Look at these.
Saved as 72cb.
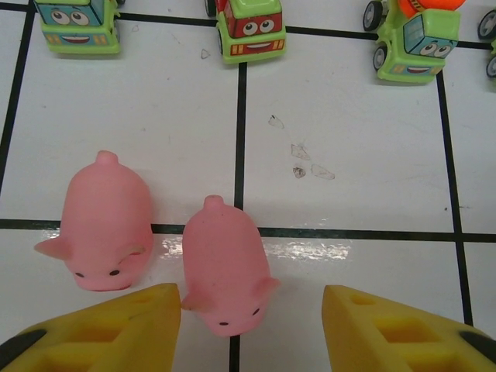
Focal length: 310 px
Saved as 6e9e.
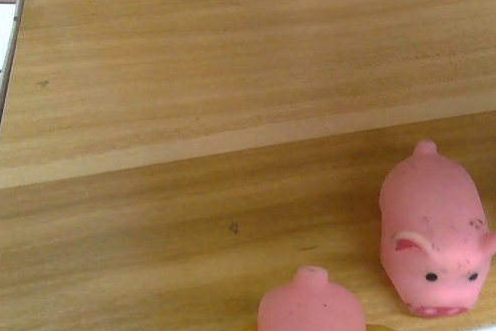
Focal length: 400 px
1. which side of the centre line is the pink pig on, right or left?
Right
